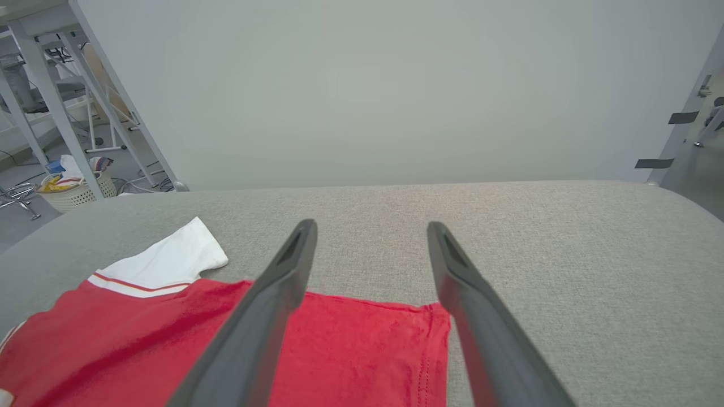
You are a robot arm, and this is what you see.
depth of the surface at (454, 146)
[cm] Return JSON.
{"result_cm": 58}
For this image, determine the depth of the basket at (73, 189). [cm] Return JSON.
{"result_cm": 117}
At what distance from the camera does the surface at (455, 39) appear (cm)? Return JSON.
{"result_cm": 47}
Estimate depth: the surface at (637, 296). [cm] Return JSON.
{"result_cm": 23}
